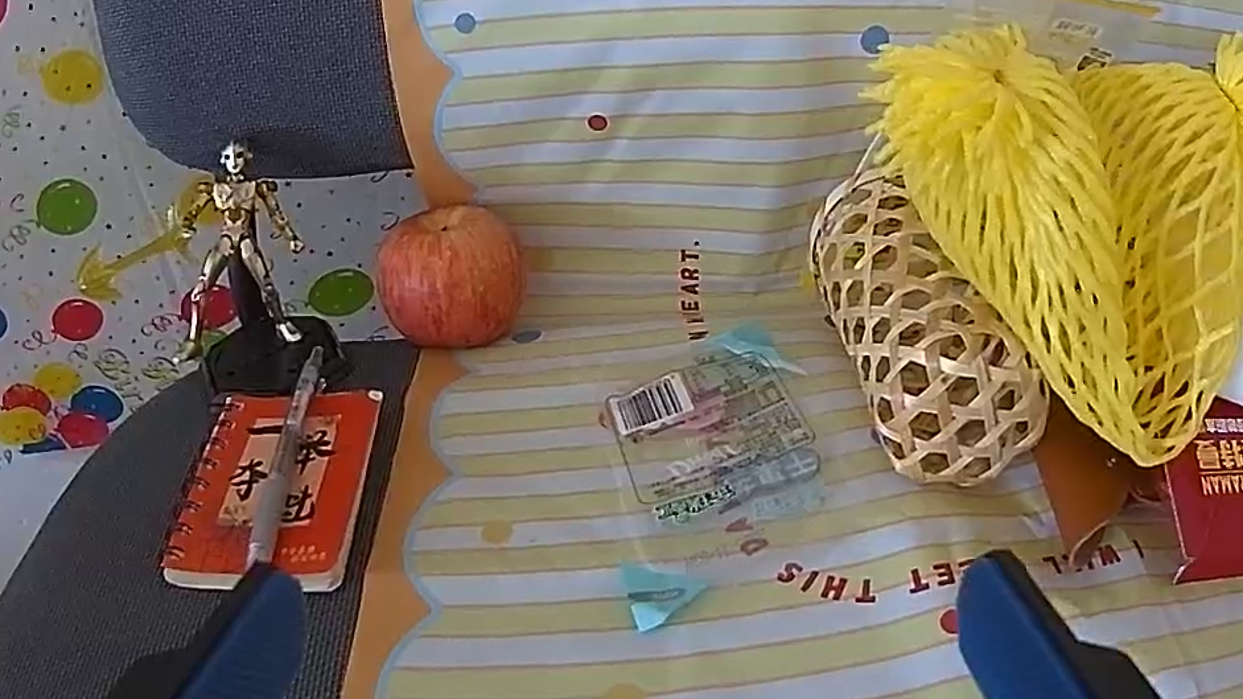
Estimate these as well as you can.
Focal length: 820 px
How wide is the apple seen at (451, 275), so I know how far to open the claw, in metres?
Around 0.074 metres
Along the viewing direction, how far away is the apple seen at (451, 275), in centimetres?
Around 37.6 centimetres
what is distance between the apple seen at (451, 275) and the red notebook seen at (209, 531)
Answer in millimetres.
Around 162 millimetres
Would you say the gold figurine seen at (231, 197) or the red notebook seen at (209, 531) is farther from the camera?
The gold figurine
